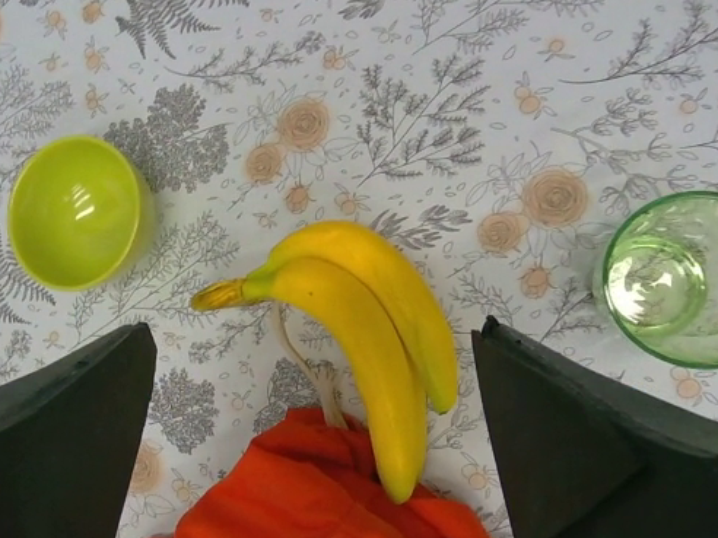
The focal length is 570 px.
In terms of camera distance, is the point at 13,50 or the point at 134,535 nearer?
the point at 134,535

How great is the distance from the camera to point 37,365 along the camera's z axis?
446 mm

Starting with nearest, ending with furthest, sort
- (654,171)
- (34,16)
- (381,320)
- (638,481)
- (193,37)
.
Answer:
(638,481)
(381,320)
(654,171)
(193,37)
(34,16)

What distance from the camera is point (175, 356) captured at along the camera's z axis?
1.380 ft

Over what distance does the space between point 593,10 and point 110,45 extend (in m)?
0.37

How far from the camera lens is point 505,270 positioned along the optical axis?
377 millimetres

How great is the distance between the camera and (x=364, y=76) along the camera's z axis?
0.41 m

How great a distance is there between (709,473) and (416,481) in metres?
0.32

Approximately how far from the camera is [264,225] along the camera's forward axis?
41.4 cm

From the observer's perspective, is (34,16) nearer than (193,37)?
No

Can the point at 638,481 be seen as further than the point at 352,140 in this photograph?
No

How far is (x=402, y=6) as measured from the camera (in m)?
0.41

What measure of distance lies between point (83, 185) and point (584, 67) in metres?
0.36

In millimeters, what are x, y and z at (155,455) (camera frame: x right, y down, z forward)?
(-153, 141, 417)

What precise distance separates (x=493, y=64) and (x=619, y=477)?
359 millimetres

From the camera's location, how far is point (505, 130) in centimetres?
38.5

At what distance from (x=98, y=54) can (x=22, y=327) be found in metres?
0.24

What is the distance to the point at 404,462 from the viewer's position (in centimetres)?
32.6

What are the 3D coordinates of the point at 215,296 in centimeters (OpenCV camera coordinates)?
(-9.3, 1.8, 36.2)

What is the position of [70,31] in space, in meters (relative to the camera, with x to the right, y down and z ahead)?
(-0.246, -0.203, 0.467)

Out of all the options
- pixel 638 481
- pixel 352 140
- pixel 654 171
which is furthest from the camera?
pixel 352 140

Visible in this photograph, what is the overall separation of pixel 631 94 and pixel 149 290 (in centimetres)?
36.2

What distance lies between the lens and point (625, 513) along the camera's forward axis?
75mm
